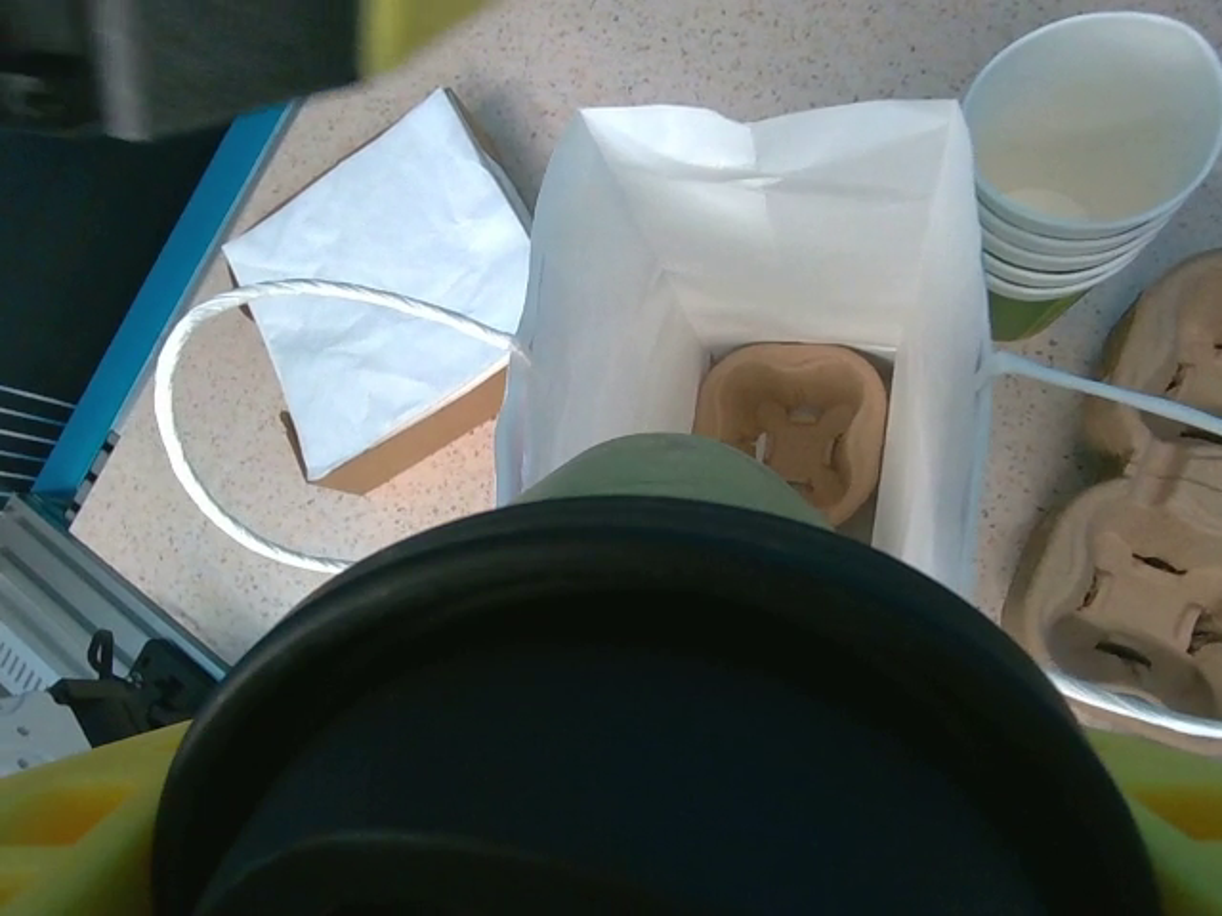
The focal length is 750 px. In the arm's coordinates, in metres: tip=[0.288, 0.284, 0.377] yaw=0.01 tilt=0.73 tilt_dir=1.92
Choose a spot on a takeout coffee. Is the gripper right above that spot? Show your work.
Takeout coffee: at (659, 747)
Where the gripper would land: (624, 743)
Error right in the image ≈ 0.014 m
Error up in the image ≈ 0.005 m
Image right, in the arm's axes = (cos(yaw), sin(yaw)) = (cos(0.01), sin(0.01)) = (1.000, 0.010)
Image up, in the arm's axes = (-sin(yaw), cos(yaw)) = (-0.010, 1.000)
Move = error right · image right + error up · image up = 0.014 · (1.000, 0.010) + 0.005 · (-0.010, 1.000) = (0.014, 0.005) m
Target = tip + move = (0.288, 0.284) + (0.014, 0.005) = (0.302, 0.289) m
Distance to move = √(0.014² + 0.005²) = 0.015 m
Lined up (within 0.02 m)? 0.015 < 0.02, so yes
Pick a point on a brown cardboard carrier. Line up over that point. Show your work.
Brown cardboard carrier: at (793, 426)
Where the gripper would land: (624, 743)
Error right in the image ≈ 0.004 m
Error up in the image ≈ 0.133 m
Image right, in the arm's axes = (cos(yaw), sin(yaw)) = (cos(0.01), sin(0.01)) = (1.000, 0.010)
Image up, in the arm's axes = (-sin(yaw), cos(yaw)) = (-0.010, 1.000)
Move = error right · image right + error up · image up = 0.004 · (1.000, 0.010) + 0.133 · (-0.010, 1.000) = (0.003, 0.133) m
Target = tip + move = (0.288, 0.284) + (0.003, 0.133) = (0.291, 0.417) m
Distance to move = √(0.003² + 0.133²) = 0.133 m
Lined up to begin with (within 0.02 m)? 0.133 ≥ 0.02, so no
